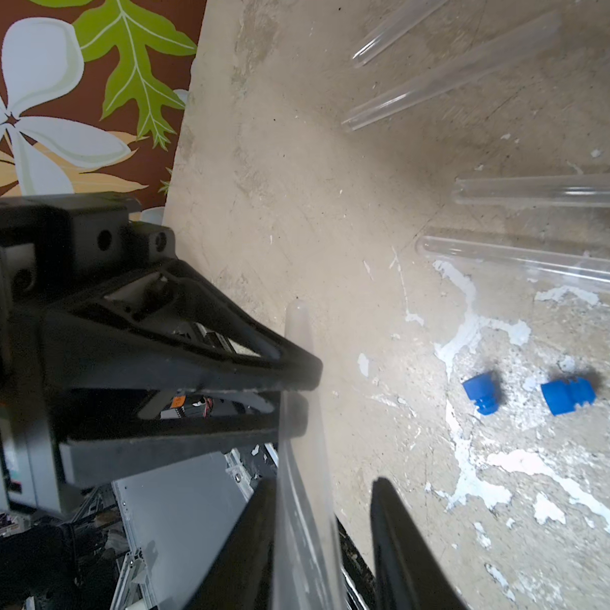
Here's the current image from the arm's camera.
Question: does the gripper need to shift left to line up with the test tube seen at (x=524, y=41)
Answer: No

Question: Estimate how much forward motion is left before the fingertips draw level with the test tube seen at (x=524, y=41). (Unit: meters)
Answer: 0.171

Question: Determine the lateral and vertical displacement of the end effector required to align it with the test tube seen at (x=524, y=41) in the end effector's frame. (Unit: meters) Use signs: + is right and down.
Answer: (0.112, -0.125)

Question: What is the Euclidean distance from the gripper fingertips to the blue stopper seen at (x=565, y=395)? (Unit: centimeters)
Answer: 14.5

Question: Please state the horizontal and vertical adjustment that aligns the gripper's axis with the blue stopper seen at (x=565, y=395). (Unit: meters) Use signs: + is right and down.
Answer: (0.122, 0.027)

